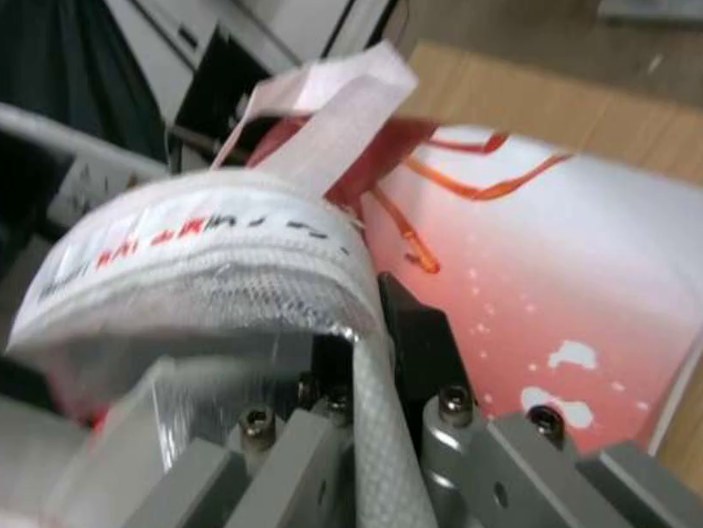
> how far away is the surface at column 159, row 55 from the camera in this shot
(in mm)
Estimated at 2084 millimeters.
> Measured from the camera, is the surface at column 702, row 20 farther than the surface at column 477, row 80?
yes
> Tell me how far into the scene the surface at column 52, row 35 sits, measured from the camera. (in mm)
Depth: 927 millimeters.
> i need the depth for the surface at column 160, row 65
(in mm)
I'd say 2114 millimeters.
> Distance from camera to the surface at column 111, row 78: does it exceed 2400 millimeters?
no
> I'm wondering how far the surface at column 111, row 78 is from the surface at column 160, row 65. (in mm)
I'd say 1256 millimeters.
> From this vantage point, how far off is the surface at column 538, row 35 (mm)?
Maybe 1555 millimeters.
